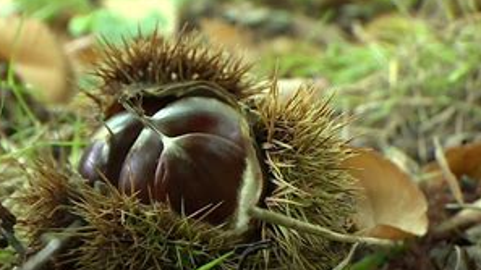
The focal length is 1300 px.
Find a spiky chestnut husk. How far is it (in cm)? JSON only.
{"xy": [185, 240], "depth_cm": 28.8}
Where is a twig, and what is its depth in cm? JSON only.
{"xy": [305, 228], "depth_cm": 29.0}
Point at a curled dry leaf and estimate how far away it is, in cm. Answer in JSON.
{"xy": [25, 54], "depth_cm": 51.4}
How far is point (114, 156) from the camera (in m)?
0.306
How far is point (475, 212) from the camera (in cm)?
36.9
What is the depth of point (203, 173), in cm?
29.1
